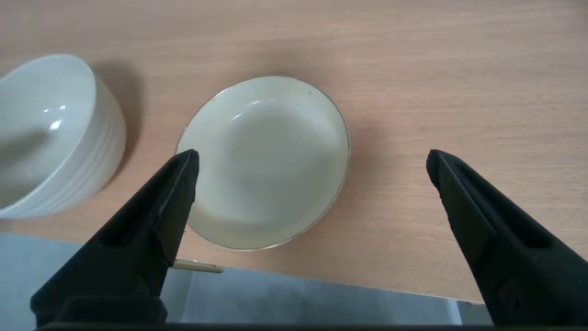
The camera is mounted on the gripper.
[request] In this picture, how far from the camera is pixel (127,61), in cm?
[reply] 34.0 cm.
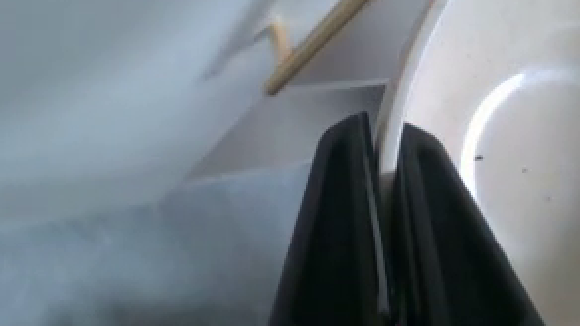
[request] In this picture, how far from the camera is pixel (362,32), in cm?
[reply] 57.4 cm.
